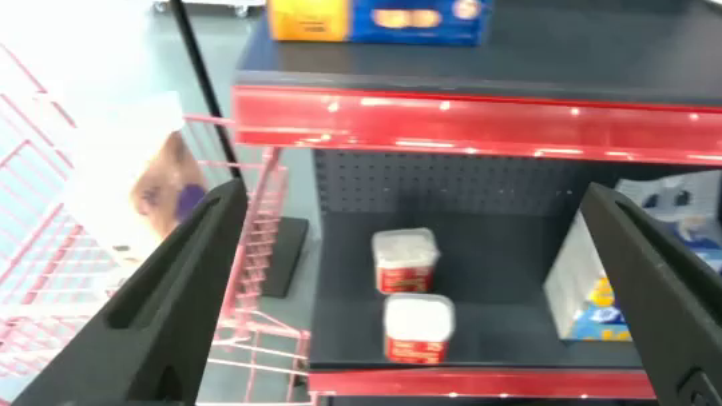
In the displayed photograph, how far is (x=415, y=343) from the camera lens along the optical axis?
54.4 cm

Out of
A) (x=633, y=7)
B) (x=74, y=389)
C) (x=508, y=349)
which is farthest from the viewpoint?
(x=508, y=349)

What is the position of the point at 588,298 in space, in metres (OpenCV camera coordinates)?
(0.283, 0.119, 0.530)

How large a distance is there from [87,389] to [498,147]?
268 mm

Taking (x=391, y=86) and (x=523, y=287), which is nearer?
(x=391, y=86)

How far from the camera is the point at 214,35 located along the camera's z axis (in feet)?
7.695

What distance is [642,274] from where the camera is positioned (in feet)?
0.310

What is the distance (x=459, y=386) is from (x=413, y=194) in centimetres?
31.7

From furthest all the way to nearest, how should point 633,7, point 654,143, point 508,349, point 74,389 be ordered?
point 508,349, point 633,7, point 654,143, point 74,389

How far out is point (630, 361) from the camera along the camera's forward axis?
58.5 cm

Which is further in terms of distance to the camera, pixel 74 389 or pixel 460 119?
pixel 460 119

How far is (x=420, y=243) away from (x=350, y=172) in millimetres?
176

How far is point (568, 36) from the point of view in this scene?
0.346 meters

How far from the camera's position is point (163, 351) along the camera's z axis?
0.259ft

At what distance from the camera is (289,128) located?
11.72 inches

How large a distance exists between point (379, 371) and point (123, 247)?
0.347m

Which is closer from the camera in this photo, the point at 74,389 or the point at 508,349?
the point at 74,389

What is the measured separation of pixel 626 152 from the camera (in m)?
0.287

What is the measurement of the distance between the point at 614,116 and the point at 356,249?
1.648 feet

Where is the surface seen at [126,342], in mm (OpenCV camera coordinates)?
(-40, 24, 76)

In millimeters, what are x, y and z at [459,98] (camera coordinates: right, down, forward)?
(64, -68, 286)

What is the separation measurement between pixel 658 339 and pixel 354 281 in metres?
0.616

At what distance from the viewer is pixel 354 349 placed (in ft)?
1.999
